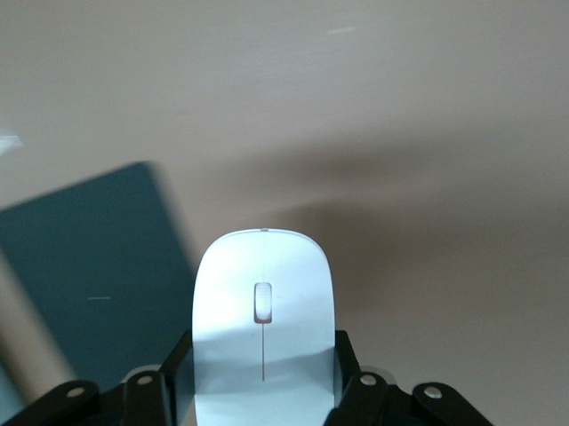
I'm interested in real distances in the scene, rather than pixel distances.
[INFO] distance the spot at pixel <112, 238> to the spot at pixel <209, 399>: 0.19 m
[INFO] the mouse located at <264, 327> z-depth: 0.14 m
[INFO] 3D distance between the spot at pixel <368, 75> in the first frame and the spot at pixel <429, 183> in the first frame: 0.09 m
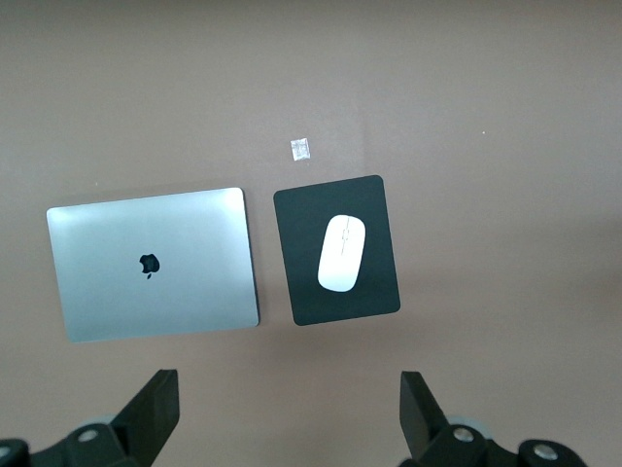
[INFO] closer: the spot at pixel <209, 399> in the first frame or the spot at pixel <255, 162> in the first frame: the spot at pixel <209, 399> in the first frame
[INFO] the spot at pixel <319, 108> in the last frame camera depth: 0.55 m
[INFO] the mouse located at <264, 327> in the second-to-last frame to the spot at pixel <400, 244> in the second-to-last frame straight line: 0.15 m
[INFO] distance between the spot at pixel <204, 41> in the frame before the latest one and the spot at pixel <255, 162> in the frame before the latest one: 0.09 m
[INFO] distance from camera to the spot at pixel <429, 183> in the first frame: 0.24 m
